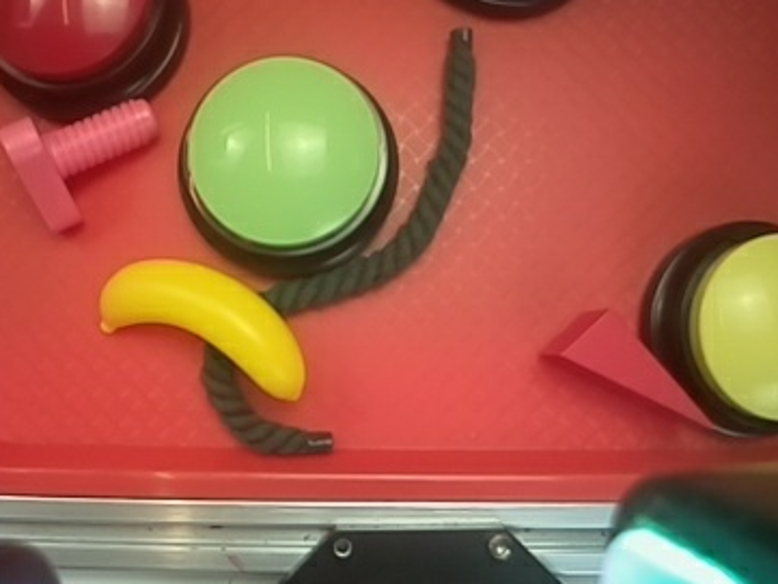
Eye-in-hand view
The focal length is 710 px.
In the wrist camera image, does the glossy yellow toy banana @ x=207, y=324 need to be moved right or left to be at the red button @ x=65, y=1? left
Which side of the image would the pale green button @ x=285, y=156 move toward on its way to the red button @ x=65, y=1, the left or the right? left
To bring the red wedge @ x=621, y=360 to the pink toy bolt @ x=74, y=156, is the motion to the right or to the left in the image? left
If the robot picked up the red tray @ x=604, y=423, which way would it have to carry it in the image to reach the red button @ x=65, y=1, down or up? up
